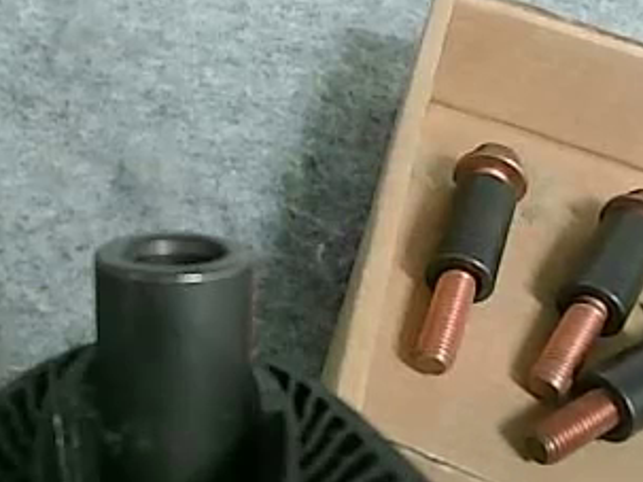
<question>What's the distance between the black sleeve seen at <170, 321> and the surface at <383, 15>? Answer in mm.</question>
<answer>Roughly 244mm.</answer>
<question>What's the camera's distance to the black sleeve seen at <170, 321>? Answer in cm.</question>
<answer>Roughly 10.7cm.</answer>
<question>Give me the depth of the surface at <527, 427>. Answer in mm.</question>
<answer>Roughly 234mm.</answer>
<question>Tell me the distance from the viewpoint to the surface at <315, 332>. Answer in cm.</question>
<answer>Roughly 23.7cm.</answer>
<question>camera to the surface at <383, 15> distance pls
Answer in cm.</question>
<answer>Roughly 33.2cm.</answer>
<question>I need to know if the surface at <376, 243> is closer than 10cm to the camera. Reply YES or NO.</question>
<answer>NO.</answer>
